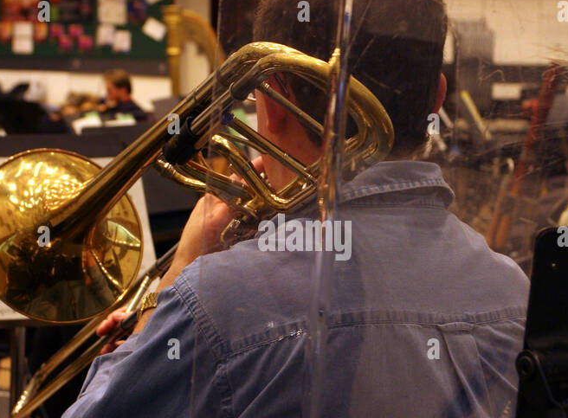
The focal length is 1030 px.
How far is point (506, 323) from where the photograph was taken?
3.49ft

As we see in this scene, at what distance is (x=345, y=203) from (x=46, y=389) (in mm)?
1028

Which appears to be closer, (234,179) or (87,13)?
(234,179)

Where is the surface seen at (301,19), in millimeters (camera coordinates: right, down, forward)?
(16, -171, 946)

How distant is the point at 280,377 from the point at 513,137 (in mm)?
358

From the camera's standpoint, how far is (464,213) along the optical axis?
107cm

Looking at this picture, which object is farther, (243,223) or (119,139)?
(119,139)

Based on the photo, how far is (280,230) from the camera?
1.00 m

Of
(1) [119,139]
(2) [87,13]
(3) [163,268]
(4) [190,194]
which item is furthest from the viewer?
(2) [87,13]

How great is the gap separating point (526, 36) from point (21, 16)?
32.4 feet

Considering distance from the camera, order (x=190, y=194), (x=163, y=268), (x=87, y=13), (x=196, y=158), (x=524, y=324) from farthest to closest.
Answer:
(x=87, y=13), (x=190, y=194), (x=163, y=268), (x=196, y=158), (x=524, y=324)

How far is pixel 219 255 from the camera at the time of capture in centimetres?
105

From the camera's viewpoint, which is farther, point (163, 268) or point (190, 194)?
point (190, 194)

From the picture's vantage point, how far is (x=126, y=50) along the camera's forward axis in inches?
399

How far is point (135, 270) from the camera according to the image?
188 cm

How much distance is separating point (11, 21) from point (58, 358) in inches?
360

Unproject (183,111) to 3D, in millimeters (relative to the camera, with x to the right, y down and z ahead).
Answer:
(-117, -114, 1227)

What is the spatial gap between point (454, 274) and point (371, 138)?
0.62ft

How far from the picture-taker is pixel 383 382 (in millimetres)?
981

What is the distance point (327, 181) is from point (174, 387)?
32 cm

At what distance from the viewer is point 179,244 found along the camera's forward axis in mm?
1343

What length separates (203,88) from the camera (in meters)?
1.21

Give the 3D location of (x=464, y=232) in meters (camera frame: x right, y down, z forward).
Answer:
(0.19, 0.02, 1.06)
